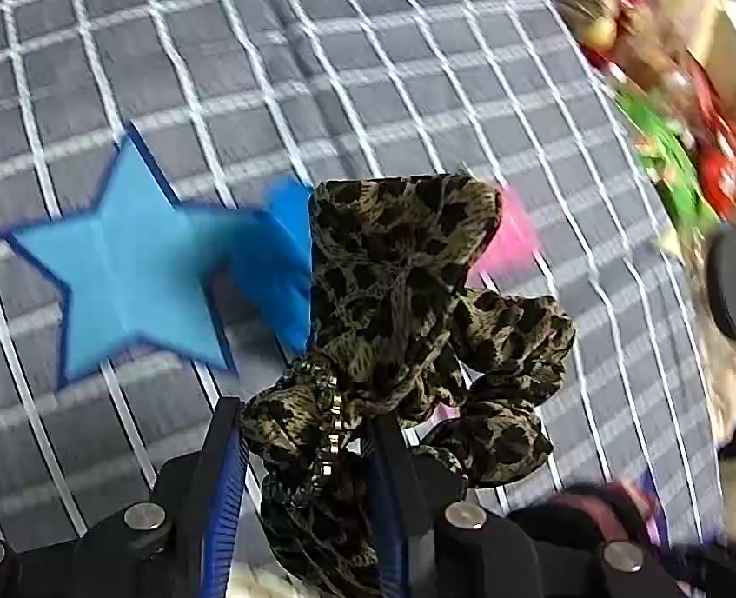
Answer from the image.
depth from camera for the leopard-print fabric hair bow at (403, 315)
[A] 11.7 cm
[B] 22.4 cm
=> [A]
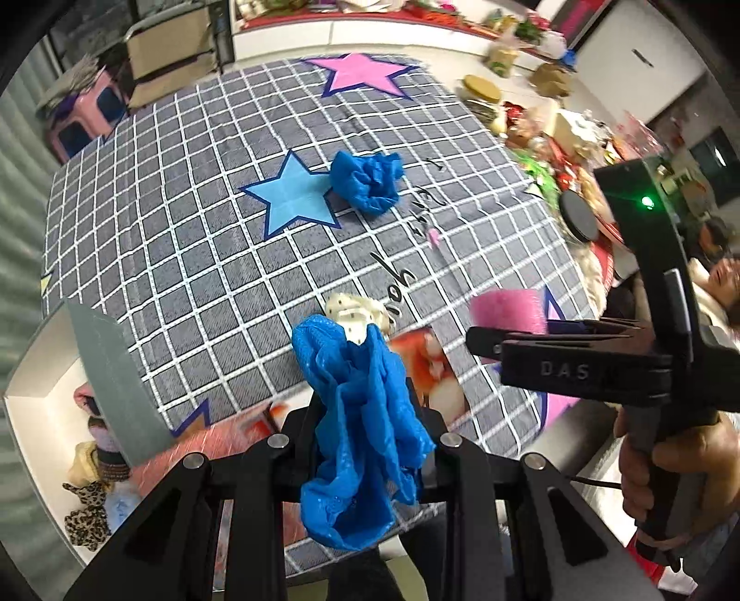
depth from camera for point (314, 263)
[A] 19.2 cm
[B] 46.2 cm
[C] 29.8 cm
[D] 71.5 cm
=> [C]
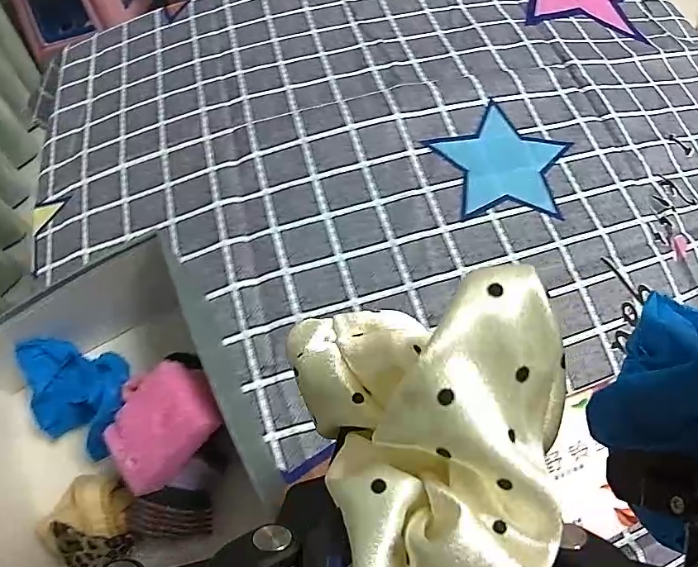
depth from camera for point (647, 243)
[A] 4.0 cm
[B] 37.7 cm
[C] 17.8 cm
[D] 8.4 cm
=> [B]
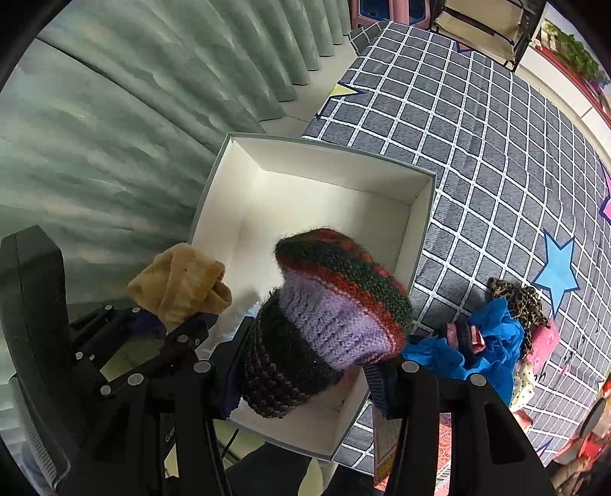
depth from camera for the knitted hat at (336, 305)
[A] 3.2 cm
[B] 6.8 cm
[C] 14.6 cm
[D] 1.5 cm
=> [B]
